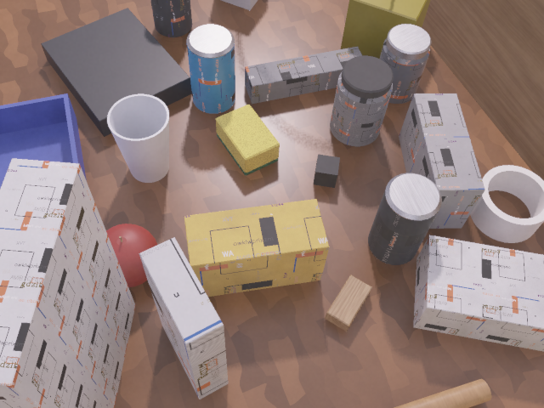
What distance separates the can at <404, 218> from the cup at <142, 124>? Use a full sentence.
The can at <404, 218> and the cup at <142, 124> are 0.375 metres apart.

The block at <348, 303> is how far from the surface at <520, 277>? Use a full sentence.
As the crow flies, the surface at <520, 277> to the block at <348, 303> is 0.205 metres.

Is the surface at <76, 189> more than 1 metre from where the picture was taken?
no

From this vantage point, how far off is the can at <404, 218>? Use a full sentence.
Along the camera's viewing axis, the can at <404, 218> is 0.666 metres out.

